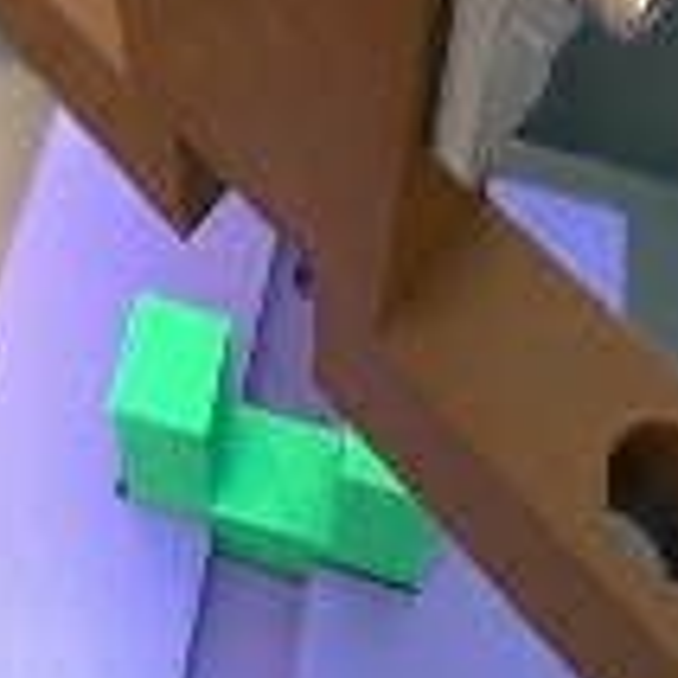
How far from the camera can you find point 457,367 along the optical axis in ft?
0.545

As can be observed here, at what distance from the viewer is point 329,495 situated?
34.1 cm

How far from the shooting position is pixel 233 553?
1.169 feet

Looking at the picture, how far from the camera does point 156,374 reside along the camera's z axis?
0.989 feet

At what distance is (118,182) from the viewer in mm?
387

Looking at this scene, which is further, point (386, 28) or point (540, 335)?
point (540, 335)

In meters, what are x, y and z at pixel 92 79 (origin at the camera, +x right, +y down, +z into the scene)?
(-0.049, -0.039, 0.194)

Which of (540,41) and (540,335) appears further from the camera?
(540,335)

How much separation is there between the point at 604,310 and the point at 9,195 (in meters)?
0.335

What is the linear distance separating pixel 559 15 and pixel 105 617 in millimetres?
255

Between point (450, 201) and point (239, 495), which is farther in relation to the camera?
point (239, 495)

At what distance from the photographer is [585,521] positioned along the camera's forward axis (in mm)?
159

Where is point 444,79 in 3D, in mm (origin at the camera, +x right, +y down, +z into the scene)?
(13, -25, 126)

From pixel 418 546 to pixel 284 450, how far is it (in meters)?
0.054

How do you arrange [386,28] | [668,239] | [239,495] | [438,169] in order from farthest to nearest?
[668,239], [239,495], [438,169], [386,28]

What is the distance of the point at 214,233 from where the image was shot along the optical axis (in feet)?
1.257

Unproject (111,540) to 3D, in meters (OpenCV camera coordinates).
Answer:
(-0.076, 0.050, 0.338)

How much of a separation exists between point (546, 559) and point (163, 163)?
87mm

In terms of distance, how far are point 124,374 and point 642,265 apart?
0.848ft

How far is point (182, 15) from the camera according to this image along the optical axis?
5.96 inches

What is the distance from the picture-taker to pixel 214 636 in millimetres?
351

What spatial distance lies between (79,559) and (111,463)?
2.7cm

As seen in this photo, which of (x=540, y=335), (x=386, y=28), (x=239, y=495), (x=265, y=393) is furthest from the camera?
(x=265, y=393)
